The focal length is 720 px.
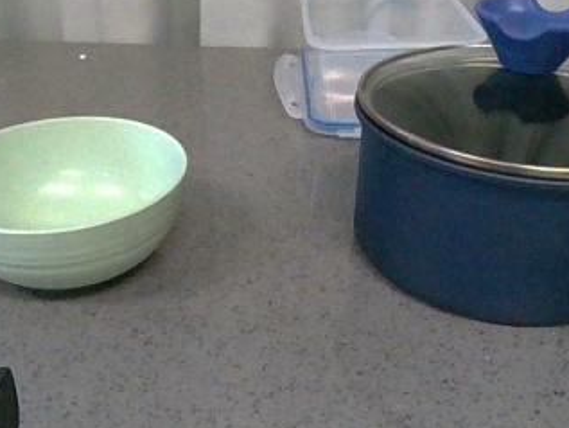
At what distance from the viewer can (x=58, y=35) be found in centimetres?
76.0

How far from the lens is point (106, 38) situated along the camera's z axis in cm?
74.9

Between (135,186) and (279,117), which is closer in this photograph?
(135,186)

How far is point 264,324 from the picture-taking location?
1.159 feet

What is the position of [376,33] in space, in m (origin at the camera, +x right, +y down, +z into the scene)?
(0.092, -0.183, 0.735)

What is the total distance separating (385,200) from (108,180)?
0.560ft

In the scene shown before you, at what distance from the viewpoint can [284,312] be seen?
36.3 centimetres

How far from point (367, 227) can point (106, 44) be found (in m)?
0.456

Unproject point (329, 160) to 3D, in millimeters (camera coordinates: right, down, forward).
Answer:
(31, -38, 517)

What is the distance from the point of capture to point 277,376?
0.321 meters

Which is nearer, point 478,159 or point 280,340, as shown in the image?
point 478,159

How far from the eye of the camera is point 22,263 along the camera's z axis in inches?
12.90

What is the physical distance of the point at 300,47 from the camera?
74.8 centimetres

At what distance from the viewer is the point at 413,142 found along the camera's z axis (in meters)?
0.335

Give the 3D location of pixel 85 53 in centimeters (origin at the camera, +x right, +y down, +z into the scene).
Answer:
(-20.3, -16.3, 71.9)

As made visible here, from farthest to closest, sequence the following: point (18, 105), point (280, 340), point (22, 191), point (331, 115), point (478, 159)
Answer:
point (18, 105), point (331, 115), point (22, 191), point (280, 340), point (478, 159)

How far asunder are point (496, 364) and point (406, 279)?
0.063 metres

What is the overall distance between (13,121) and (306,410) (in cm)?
38.6

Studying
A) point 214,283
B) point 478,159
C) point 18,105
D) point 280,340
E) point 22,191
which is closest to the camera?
point 478,159

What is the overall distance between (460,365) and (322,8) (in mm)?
479

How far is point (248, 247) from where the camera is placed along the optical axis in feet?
1.356

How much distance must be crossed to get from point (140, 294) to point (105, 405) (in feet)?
0.266

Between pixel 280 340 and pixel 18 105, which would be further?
pixel 18 105
